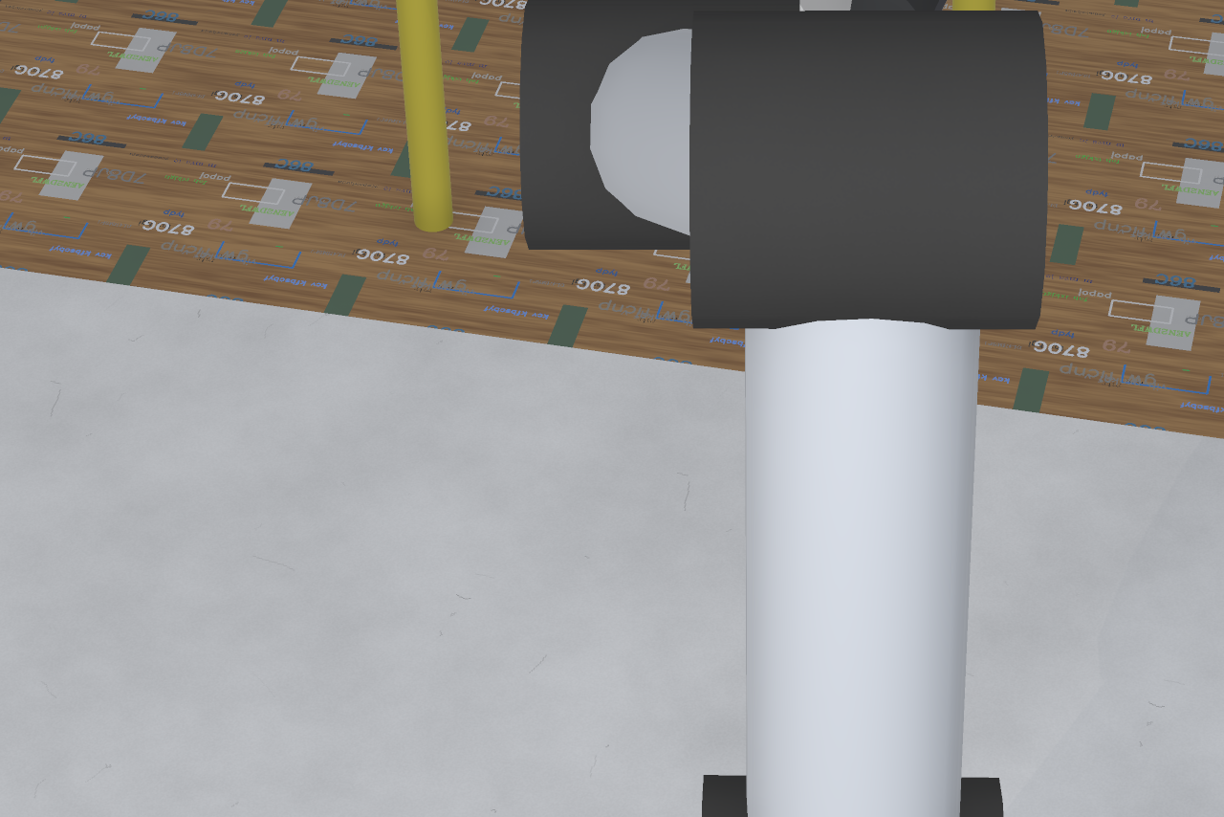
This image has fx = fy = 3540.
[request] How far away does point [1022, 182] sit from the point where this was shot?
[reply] 766mm
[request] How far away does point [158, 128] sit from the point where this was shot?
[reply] 2629mm
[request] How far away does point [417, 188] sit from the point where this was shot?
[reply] 2505mm
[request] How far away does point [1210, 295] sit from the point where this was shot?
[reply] 2448mm
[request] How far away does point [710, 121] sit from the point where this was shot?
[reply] 769mm
